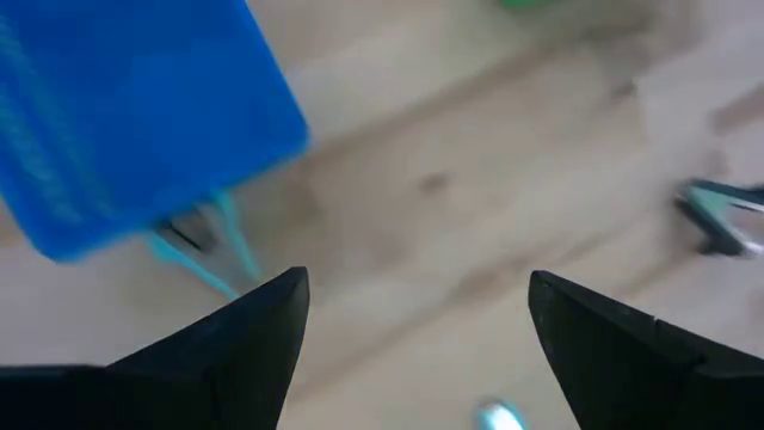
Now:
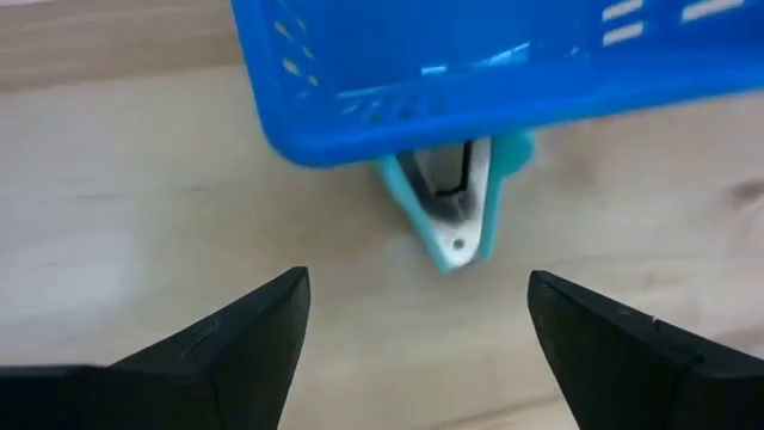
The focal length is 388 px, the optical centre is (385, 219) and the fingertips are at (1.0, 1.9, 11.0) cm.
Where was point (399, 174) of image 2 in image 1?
[162, 244]
